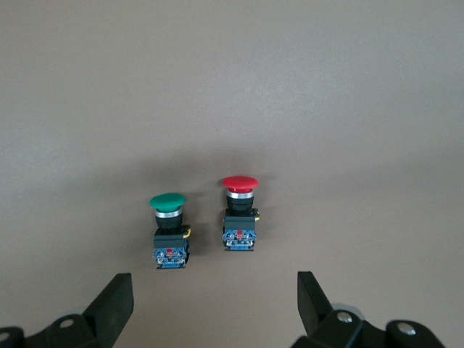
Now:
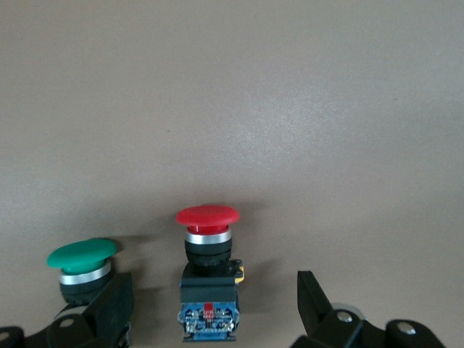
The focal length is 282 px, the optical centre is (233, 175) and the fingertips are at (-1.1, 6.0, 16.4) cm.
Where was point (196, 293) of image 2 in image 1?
[232, 225]
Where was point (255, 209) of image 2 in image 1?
[267, 179]
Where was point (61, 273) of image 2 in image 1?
[156, 210]
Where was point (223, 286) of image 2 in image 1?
[248, 221]
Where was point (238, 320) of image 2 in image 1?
[255, 240]
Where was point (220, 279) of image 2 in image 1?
[246, 218]
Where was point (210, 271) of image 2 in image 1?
[241, 213]
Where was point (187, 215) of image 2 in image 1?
[229, 182]
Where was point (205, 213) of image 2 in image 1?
[239, 181]
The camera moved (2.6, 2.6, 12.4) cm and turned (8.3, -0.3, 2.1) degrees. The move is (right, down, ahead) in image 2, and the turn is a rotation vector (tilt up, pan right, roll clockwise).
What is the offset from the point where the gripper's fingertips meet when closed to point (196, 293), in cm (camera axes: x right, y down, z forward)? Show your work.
Match in image 1: (232, 225)
Lens distortion: small
With the camera's turn undone = (232, 225) rotated by (-8.3, 0.3, -2.1) degrees = (236, 269)
Disparity in x = 236 - 196 = 40 px
Pixels from centre = 236 - 233 = 3 px
Depth = (focal length * move right - pixels from centre * move ahead) / disparity = (282 * 2.6 - 3 * 12.4) / 40 = (733.2 - 37.2) / 40 = 696 / 40 = 17.4 cm
Right of the camera = (x - centre x) * depth / focal length = (196 - 233) * 17.4 / 282 = -2.3 cm
Down from the camera = (y - centre y) * depth / focal length = (293 - 175) * 17.4 / 282 = 7.3 cm
From the fingertips = (right, down, depth) - fingertips = (-2.3, 7.3, 17.4) - (-1.1, 6.0, 16.4) = (-1.2, 1.3, 1.0) cm
Between the fingers? maybe
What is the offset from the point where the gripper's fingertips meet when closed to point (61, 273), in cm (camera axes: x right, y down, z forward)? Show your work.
Match in image 1: (156, 210)
Lens distortion: small
With the camera's turn undone = (156, 210) rotated by (-8.3, 0.3, -2.1) degrees = (157, 255)
Disparity in x = 157 - 61 = 96 px
Pixels from centre = 157 - 233 = -76 px
Depth = (focal length * move right - pixels from centre * move ahead) / disparity = (282 * 2.6 - (-76) * 12.4) / 96 = (733.2 - (-942.4)) / 96 = 1675.6 / 96 = 17.5 cm
Right of the camera ≈ -10.9 cm
Down from the camera ≈ 6.2 cm
From the fingertips = (right, down, depth) - fingertips = (-10.9, 6.2, 17.5) - (-1.1, 6.0, 16.4) = (-9.8, 0.2, 1.1) cm
Between the fingers? no
